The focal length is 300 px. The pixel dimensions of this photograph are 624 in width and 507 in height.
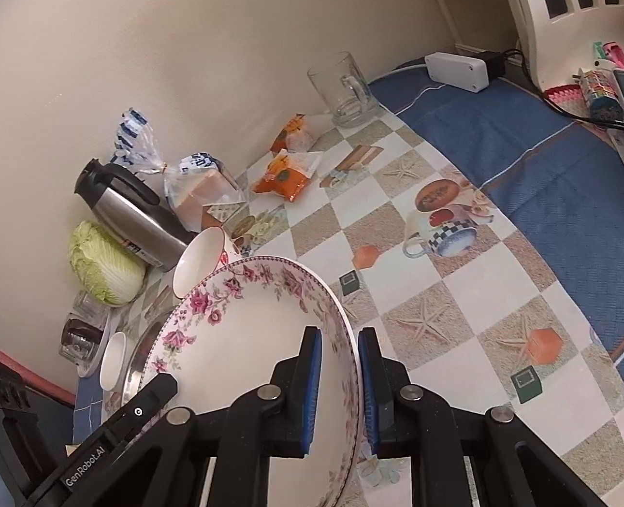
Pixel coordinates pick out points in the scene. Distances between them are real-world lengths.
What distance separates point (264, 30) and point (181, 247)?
451 mm

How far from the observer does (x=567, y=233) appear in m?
0.190

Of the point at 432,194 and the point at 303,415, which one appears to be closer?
the point at 303,415

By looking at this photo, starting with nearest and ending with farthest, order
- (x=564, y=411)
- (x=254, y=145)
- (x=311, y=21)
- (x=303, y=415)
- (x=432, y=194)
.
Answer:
(x=303, y=415), (x=564, y=411), (x=432, y=194), (x=311, y=21), (x=254, y=145)

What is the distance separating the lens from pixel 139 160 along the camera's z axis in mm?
426

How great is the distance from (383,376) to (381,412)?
1.4cm

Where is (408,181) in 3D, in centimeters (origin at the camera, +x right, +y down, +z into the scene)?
(11.3, -8.6, 32.9)

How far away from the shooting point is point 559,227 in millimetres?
197

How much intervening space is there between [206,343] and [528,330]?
0.781 ft

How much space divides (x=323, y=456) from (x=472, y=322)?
6.35 inches

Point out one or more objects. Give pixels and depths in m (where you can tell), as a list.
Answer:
- plate (243, 352): 0.174 m
- blue cloth (572, 187): 0.202 m
- glass mug (342, 91)

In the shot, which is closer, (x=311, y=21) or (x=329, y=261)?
(x=329, y=261)

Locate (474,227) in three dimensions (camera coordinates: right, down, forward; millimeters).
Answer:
(154, -25, 250)

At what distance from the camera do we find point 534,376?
15.7 centimetres

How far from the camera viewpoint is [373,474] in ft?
0.590

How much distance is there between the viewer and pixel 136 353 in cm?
36.9

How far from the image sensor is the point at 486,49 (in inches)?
17.63

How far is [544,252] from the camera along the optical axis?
19.7 centimetres
